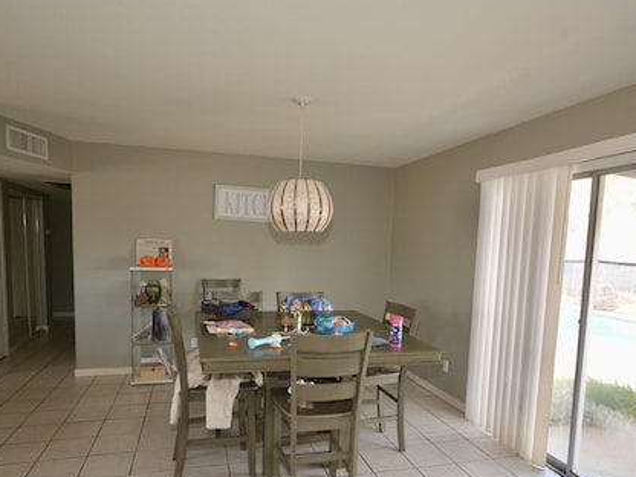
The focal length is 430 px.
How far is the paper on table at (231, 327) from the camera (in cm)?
308.4
